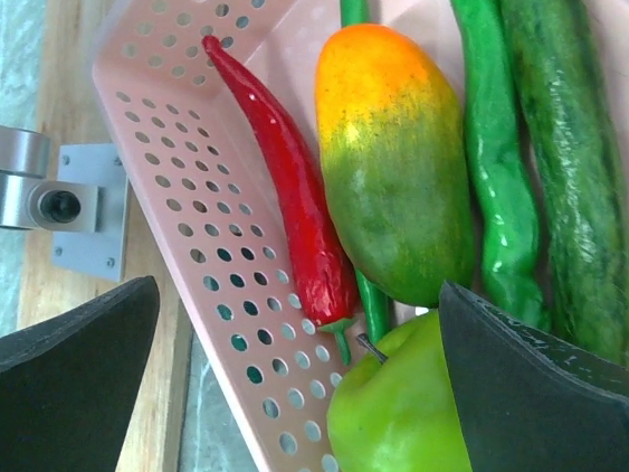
Query: What's farther from the viewpoint: the point at 398,366 or the pink basket located at 181,164?
(A) the pink basket located at 181,164
(B) the point at 398,366
Result: (A)
Query: What's farther from the viewpoint: the red chili located at 292,187 or the long green pepper located at 498,177?
(A) the long green pepper
(B) the red chili
Result: (B)
Query: What's farther from the viewpoint: the point at 245,141 or the orange-and-green mango located at 393,164?
(A) the point at 245,141
(B) the orange-and-green mango located at 393,164
Result: (A)
Query: What's farther from the viewpoint: the point at 361,219 or the lime-green apple located at 393,422?
(A) the lime-green apple located at 393,422
(B) the point at 361,219
Result: (B)
Query: How far is the cucumber located at 566,153 from where the picture was taken?
(A) 3 inches
(B) 13 inches
(C) 7 inches
Result: (C)
